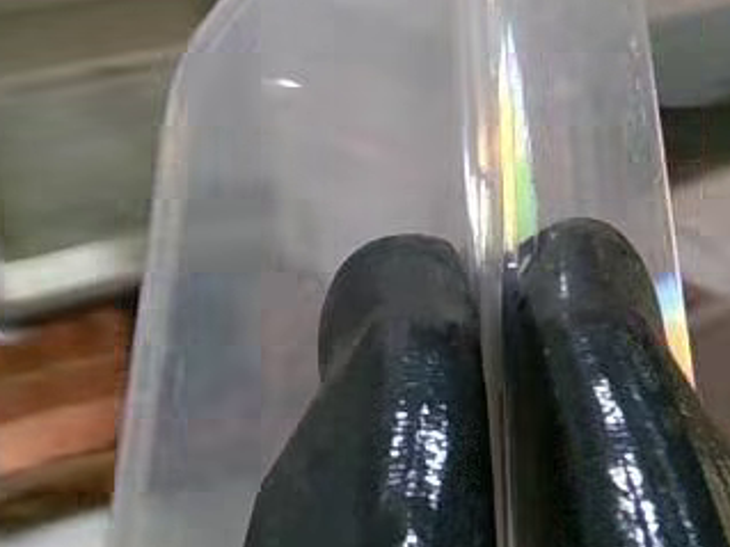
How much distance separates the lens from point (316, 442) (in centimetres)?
6.6

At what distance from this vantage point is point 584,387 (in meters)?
0.070

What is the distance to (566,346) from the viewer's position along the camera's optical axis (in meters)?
0.073

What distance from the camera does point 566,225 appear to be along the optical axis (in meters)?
0.085

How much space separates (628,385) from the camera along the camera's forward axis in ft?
0.226

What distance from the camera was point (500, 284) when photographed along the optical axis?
0.089 meters

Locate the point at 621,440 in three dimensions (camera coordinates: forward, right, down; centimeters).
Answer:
(6.6, 1.8, 1.2)

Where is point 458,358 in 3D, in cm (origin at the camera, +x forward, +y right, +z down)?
(6.9, 0.7, 0.6)

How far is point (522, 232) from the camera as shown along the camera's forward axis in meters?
0.091

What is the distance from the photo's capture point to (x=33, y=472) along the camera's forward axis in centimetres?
113.3

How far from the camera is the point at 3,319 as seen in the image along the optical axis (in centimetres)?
112.9

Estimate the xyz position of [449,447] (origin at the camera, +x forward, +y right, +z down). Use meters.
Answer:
(0.063, 0.006, 0.012)
